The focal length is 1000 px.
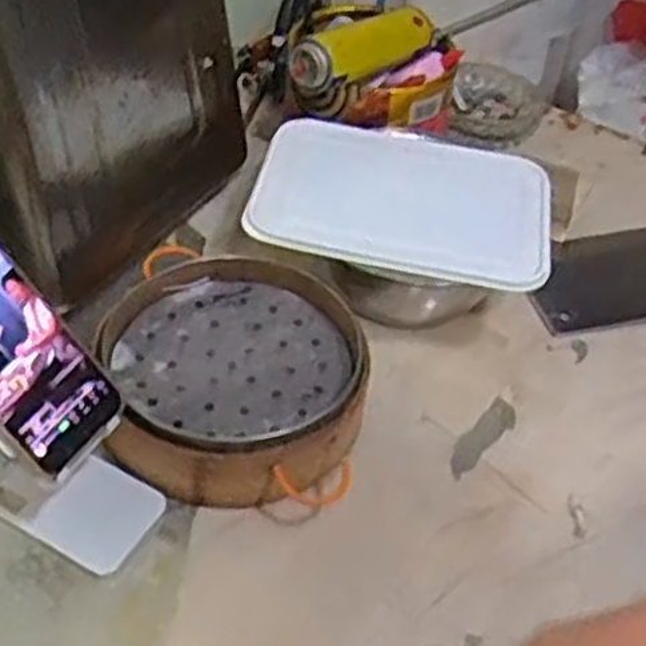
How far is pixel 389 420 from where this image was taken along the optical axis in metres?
0.692

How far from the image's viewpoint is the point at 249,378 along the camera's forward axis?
0.664m

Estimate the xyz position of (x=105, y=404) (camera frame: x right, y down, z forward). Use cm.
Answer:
(-12.5, 4.6, 58.3)

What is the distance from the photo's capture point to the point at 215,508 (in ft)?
2.046

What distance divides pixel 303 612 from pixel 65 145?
12.66 inches

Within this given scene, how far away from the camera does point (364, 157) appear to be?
2.423 feet

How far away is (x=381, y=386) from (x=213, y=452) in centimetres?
15.2

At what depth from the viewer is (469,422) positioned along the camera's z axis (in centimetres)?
69.2

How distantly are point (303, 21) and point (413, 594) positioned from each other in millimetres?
473

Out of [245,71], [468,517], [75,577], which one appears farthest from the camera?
[245,71]

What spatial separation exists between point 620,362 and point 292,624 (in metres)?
0.327

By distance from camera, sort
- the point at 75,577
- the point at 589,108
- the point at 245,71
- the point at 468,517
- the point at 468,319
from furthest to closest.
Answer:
the point at 589,108 → the point at 245,71 → the point at 468,319 → the point at 468,517 → the point at 75,577

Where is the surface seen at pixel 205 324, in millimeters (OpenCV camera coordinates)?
(-81, 1, 696)

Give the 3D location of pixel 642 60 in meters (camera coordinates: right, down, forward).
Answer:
(0.593, -0.485, 1.828)

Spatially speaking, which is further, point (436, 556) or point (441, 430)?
point (441, 430)

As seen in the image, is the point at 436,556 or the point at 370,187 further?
the point at 370,187

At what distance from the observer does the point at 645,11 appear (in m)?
1.784

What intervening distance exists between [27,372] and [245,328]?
0.176m

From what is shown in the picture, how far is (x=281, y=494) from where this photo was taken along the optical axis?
0.611 metres

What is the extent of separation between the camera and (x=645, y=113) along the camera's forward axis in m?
1.857

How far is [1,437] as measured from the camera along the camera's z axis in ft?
1.799

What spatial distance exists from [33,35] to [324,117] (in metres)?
0.270
